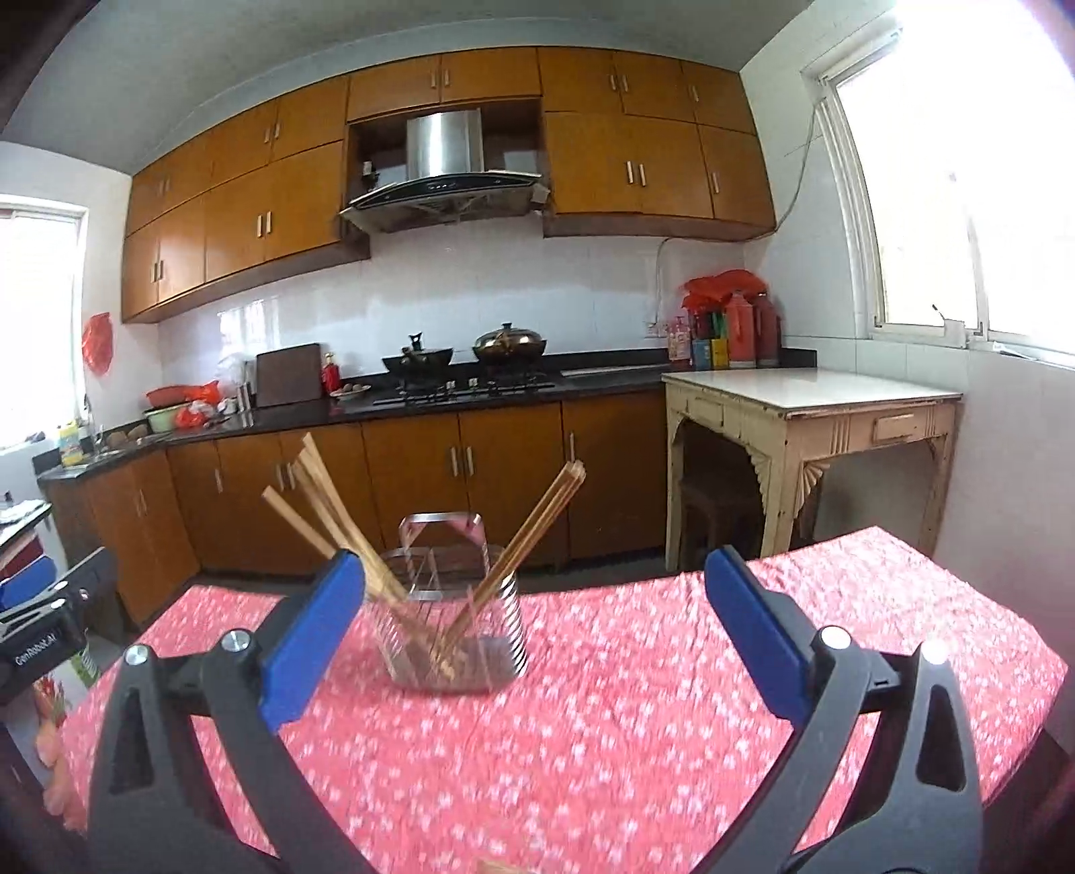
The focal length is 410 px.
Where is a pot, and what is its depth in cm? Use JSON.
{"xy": [505, 344], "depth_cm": 161.0}
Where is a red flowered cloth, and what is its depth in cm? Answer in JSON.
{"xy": [636, 735], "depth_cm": 28.4}
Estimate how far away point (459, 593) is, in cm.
34.5
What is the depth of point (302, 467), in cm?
34.3
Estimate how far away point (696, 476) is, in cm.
137.8
